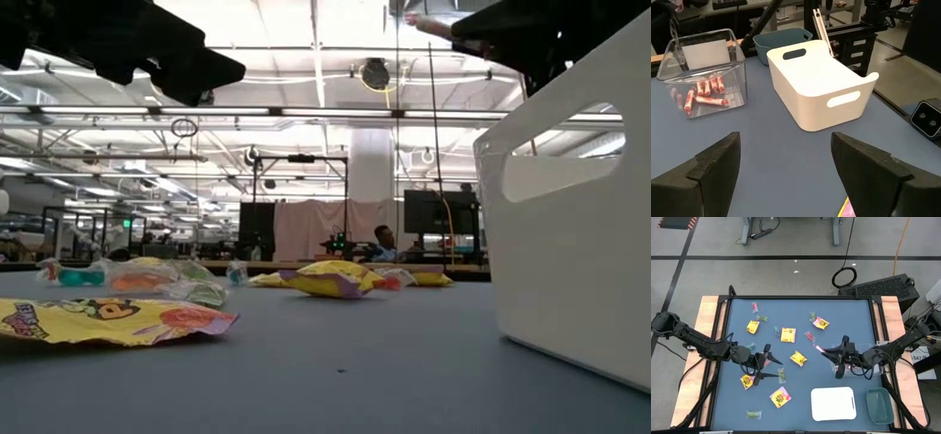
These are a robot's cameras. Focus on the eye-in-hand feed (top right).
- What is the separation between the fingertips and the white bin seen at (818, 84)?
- 13.8 in
